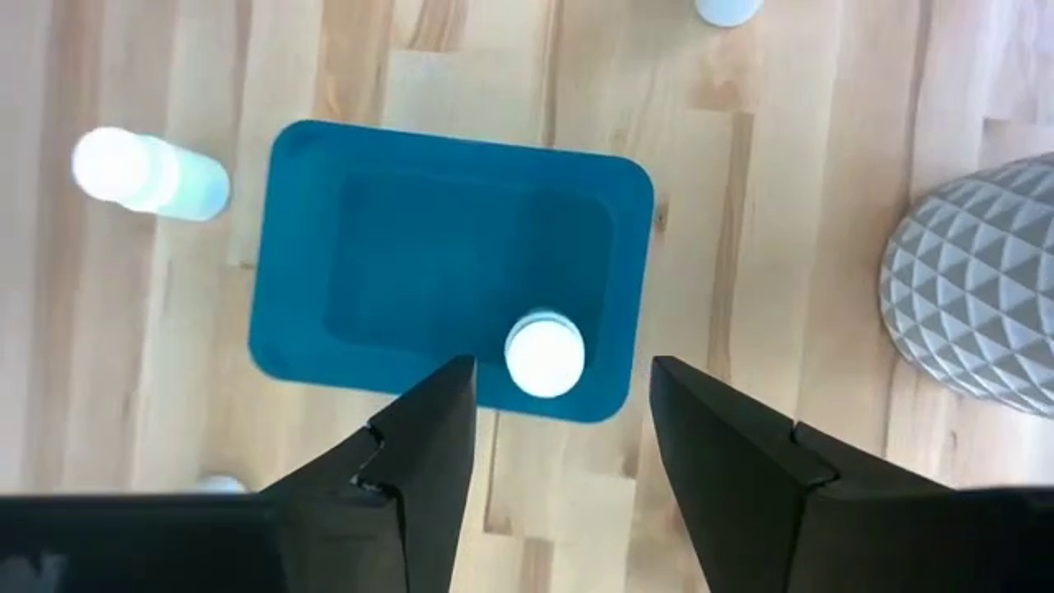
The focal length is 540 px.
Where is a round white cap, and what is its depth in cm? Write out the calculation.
Location: (544, 346)
Opposite edges: (506, 358), (583, 358)
Apparent span = 583 − 506 = 77 px
Physical span ≈ 3.6 cm
Distance = focal length × physical span / apparent span = 540 × 3.6 / 77 = 25.2 cm
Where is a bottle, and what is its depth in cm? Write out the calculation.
Location: (137, 172)
Opposite edges: (141, 212), (159, 140)
Apparent span = √((159 − 141)² + (212 − 140)²) = 74 px
Physical span ≈ 3.8 cm
Distance = focal length × physical span / apparent span = 540 × 3.8 / 74 = 27.7 cm
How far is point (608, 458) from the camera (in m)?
0.323
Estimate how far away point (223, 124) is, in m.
0.328
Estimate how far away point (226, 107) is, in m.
0.328
